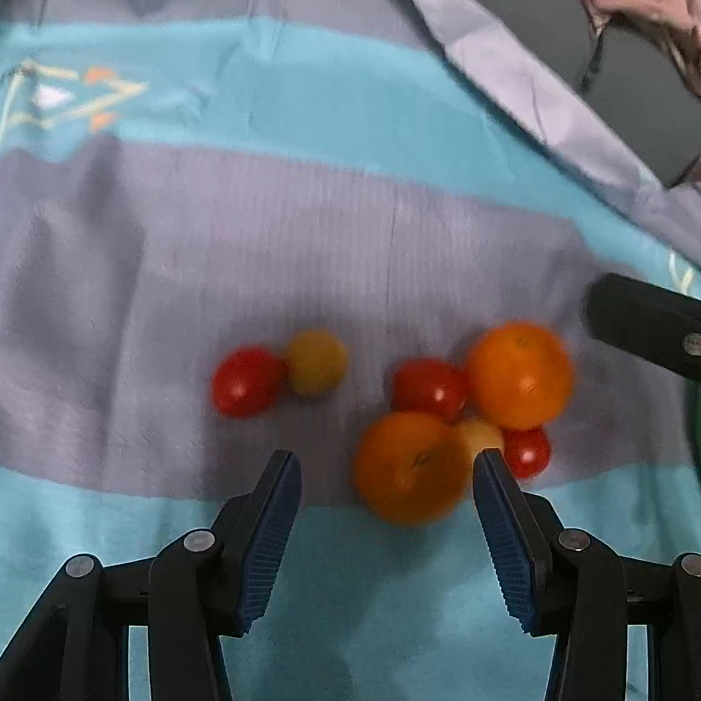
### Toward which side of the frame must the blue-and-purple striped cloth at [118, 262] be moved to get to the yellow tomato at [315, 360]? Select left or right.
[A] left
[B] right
[B]

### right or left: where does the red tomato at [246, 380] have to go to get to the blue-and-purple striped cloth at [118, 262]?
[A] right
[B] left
[B]

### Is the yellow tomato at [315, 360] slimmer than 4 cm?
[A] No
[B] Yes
[B]

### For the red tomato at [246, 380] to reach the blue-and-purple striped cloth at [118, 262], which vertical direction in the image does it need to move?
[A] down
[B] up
[B]

